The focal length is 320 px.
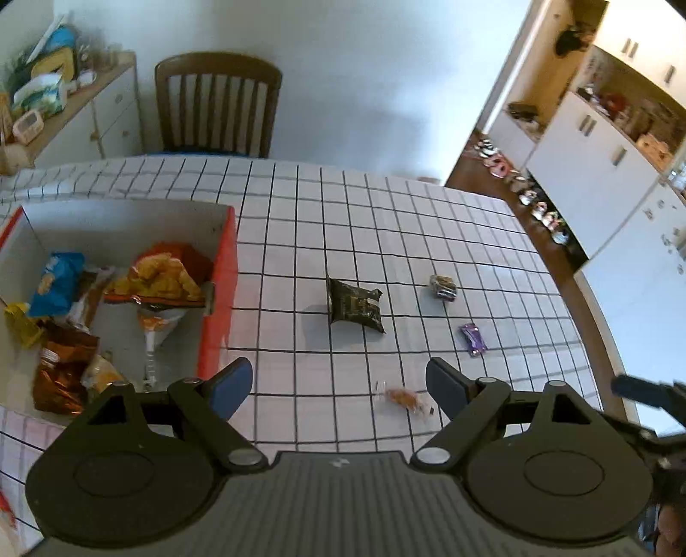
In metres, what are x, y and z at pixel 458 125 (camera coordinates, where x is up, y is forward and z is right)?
(0.631, 1.095, 0.469)

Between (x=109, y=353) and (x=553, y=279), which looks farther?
(x=553, y=279)

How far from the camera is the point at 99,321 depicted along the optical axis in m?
0.28

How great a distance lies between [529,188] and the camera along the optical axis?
2.12 meters

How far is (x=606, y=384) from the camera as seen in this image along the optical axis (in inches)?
51.04

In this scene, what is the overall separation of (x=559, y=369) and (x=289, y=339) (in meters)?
0.38

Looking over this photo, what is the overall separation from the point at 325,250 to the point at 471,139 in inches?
108.82

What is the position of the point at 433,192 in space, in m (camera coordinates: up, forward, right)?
(0.166, 0.541, 0.168)

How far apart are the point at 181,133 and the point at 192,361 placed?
3.281 feet

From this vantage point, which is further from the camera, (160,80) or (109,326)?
(160,80)

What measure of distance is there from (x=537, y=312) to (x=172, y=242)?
1.658ft

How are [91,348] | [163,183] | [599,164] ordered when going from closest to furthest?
[91,348], [163,183], [599,164]

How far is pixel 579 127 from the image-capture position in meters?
1.54

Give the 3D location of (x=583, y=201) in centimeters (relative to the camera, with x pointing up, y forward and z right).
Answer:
(55.7, 162.7, 162.1)

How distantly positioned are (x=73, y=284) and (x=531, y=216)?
2.53 metres

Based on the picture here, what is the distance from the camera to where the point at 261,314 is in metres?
0.34

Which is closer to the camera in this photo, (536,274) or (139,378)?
(139,378)

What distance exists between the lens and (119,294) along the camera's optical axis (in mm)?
247

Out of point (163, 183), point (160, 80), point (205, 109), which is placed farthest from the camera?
point (205, 109)

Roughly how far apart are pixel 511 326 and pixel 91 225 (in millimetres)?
540

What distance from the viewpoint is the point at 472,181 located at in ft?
6.92

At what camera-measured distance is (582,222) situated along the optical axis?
5.479 ft

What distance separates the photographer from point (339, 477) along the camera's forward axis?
0.180 ft
